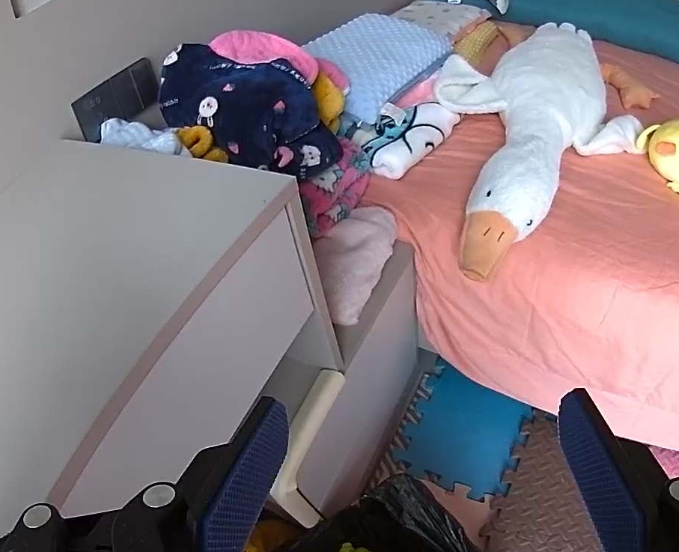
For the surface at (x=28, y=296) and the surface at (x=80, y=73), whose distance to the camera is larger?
the surface at (x=80, y=73)
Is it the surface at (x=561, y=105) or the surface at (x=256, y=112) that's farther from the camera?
the surface at (x=561, y=105)
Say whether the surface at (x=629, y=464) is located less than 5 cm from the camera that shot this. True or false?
false
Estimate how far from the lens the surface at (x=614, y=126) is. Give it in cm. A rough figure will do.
around 84 cm
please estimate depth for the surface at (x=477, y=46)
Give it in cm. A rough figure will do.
around 124 cm
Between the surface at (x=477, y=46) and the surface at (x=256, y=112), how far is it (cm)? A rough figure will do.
around 94 cm
